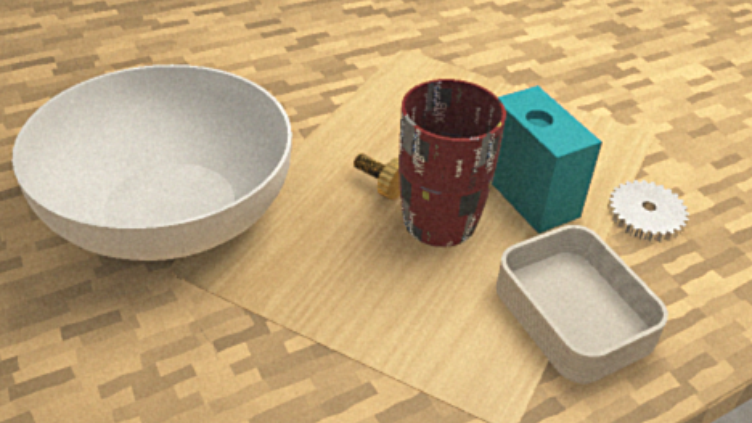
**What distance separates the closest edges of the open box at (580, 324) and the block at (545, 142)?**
Roughly 2.0 centimetres

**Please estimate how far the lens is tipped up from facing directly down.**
Roughly 47 degrees

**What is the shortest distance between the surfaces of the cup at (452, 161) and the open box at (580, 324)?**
Roughly 3.3 centimetres

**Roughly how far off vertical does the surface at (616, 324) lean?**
Roughly 90 degrees

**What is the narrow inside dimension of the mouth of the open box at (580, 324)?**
Roughly 6.6 centimetres

